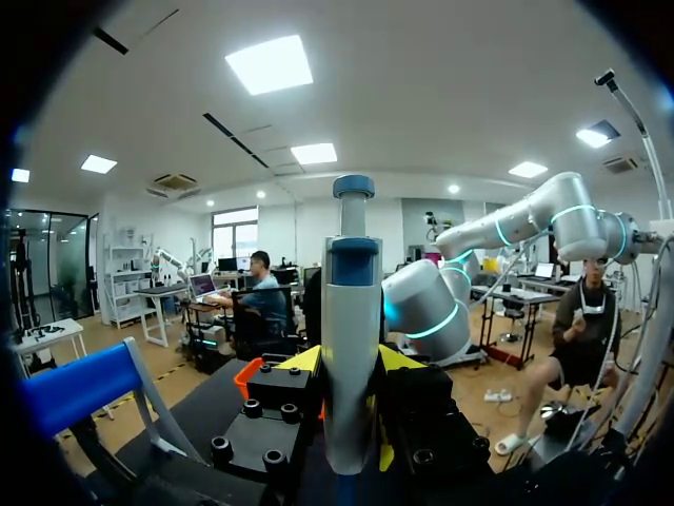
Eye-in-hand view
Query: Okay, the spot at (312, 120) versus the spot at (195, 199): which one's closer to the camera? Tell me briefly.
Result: The spot at (312, 120), I think.
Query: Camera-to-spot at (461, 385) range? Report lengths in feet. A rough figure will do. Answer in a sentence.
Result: The depth is 5 ft.
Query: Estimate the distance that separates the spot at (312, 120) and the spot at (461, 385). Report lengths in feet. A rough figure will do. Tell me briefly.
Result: 10 ft or so.
